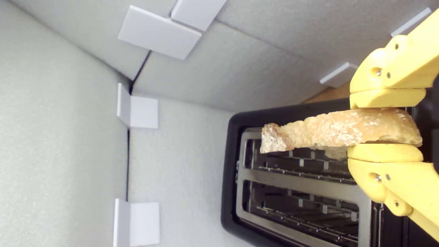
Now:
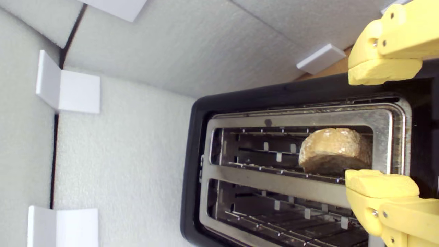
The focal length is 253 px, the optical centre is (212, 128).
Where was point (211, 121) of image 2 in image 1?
[244, 134]
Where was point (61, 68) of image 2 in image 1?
[131, 94]
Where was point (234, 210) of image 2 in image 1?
[264, 206]
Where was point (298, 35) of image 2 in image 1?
[318, 59]
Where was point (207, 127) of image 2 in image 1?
[241, 138]
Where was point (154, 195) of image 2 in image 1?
[199, 192]
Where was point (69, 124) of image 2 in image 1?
[136, 137]
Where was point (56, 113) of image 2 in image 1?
[128, 129]
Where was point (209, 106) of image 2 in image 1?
[243, 121]
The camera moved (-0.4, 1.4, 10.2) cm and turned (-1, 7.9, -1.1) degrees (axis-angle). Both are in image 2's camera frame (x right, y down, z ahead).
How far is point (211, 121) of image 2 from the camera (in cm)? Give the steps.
Same point in image 1: (244, 134)
Lens distortion: small
Corrected for the turn = (244, 134) rotated by (1, -7.9, 1.1) degrees = (209, 130)
Disparity in y = 130 - 121 = 9 px, too small to triangulate
Depth by eye: about 38.0 cm
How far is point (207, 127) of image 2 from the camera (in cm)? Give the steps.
Same point in image 1: (241, 138)
Lens distortion: small
Corrected for the turn = (241, 138) rotated by (1, -7.9, 1.1) degrees = (206, 134)
Disparity in y = 134 - 127 = 7 px, too small to triangulate
Depth by eye: about 38.3 cm
